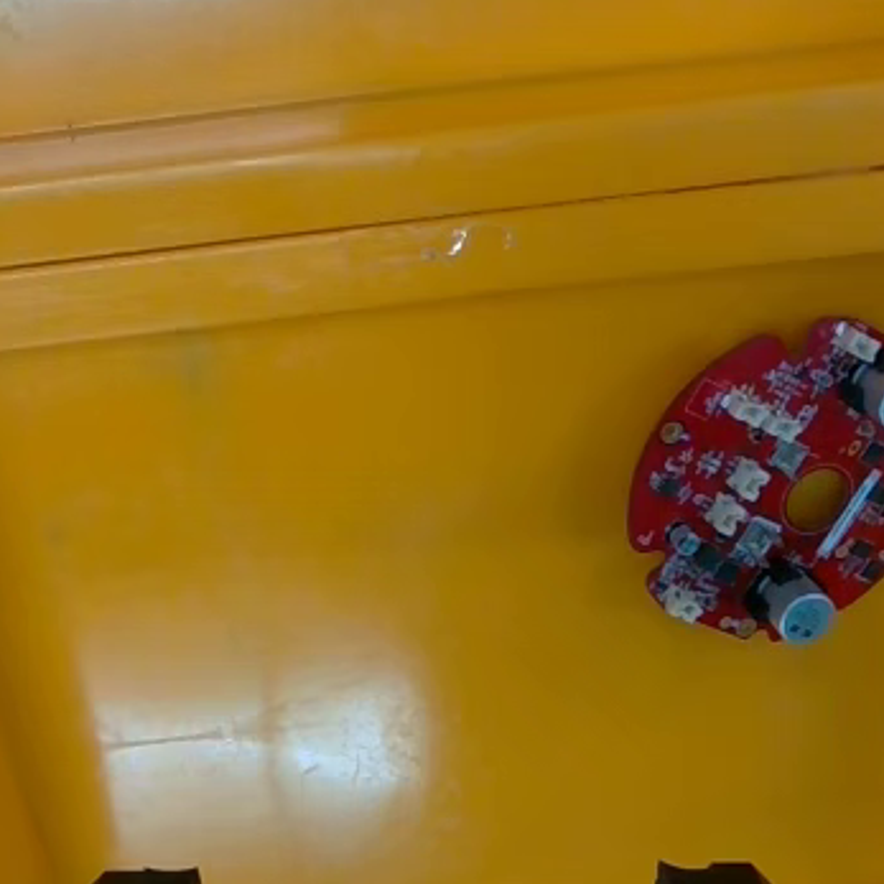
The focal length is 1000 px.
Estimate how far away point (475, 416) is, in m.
0.263
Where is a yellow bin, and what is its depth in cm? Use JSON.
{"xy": [281, 210], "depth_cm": 18.2}
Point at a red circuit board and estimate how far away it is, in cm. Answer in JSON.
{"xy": [803, 413], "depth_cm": 25.3}
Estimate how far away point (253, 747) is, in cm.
29.8
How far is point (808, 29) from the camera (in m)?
0.234
